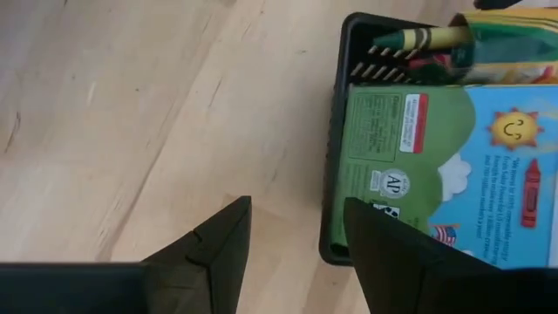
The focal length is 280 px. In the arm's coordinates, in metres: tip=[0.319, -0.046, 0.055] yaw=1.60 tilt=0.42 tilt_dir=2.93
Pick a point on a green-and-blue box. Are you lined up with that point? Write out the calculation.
Green-and-blue box: pixel (437, 166)
Going straight down, the gripper lands at: (282, 194)
Offset right in the image ≈ 0.051 m
Offset up in the image ≈ 0.016 m
Image right, in the arm's axes = (cos(yaw), sin(yaw)) = (cos(1.60), sin(1.60)) = (-0.029, 1.000)
Image up, in the arm's axes = (-sin(yaw), cos(yaw)) = (-1.000, -0.029)
Move = offset right * image right + offset up * image up = 0.051 * (-0.029, 1.000) + 0.016 * (-1.000, -0.029) = (-0.017, 0.051) m
New position = tip + move = (0.319, -0.046) + (-0.017, 0.051) = (0.302, 0.005) m
Distance to move = sqrt((-0.017)^2 + 0.051^2) = 0.054 m
Lined up (within 0.02 m)? 0.054 >= 0.02, so no
